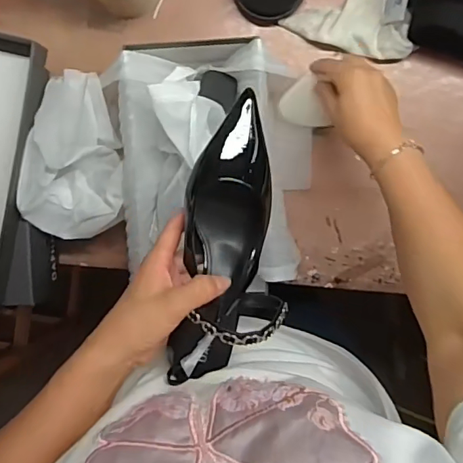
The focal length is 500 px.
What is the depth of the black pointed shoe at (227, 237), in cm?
42.8
